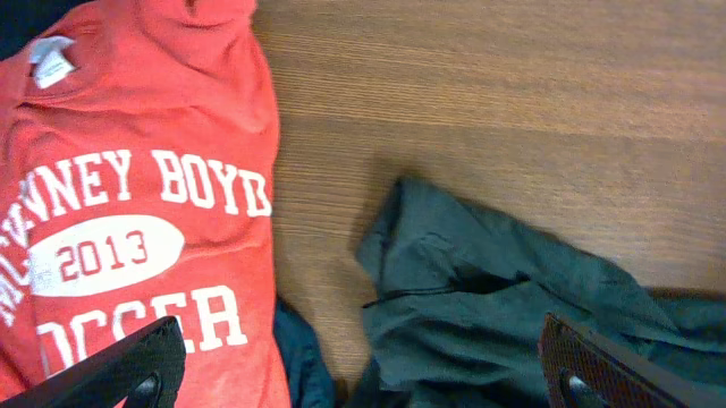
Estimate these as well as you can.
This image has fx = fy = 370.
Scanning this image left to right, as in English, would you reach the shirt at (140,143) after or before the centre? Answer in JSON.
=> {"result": "before"}
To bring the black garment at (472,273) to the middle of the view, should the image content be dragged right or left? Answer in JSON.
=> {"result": "left"}
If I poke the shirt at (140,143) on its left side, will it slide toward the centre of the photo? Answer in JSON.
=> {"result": "yes"}
